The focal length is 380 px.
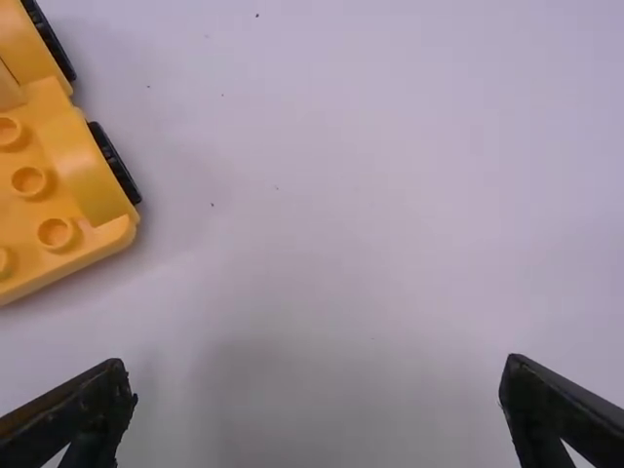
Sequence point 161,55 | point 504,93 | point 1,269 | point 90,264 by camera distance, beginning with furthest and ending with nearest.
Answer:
1. point 504,93
2. point 161,55
3. point 90,264
4. point 1,269

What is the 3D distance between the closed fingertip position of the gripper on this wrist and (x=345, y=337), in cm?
3.5

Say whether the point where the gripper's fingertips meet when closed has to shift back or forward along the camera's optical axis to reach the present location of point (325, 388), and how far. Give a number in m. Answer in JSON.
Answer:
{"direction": "forward", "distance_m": 0.028}

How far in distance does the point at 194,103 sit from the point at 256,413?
0.353 ft

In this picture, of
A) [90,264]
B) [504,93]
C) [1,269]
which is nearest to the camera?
[1,269]

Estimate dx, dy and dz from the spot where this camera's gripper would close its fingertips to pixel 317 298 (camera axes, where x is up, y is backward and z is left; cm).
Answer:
(1.4, -3.5, -0.1)

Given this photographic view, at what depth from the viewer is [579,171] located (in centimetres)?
16.8

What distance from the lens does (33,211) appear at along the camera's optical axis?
0.098m

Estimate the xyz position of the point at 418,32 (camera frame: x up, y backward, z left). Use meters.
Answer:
(0.091, -0.168, -0.047)

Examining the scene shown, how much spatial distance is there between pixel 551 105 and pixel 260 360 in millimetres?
169

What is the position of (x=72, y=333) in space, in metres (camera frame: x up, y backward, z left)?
(-0.028, -0.112, 0.071)

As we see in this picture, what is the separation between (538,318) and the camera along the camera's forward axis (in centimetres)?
14.6

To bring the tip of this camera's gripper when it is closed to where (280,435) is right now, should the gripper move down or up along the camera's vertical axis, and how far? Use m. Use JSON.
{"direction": "down", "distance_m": 0.025}

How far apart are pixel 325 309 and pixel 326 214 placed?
0.034 m

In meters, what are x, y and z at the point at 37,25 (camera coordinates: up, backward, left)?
(0.062, -0.110, 0.080)

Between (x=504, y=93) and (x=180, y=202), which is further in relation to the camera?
(x=504, y=93)

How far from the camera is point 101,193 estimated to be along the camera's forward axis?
0.319 ft

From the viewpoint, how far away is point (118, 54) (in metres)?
0.136

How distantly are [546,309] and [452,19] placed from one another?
0.441 feet

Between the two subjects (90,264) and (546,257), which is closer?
(90,264)

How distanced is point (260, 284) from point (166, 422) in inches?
1.93

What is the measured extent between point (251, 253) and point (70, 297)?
56mm

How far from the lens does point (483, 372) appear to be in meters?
0.135

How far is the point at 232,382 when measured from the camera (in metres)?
0.118

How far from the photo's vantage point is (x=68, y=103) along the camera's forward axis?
0.351 feet

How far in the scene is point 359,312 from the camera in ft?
0.431

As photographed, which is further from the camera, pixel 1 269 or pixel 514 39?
pixel 514 39
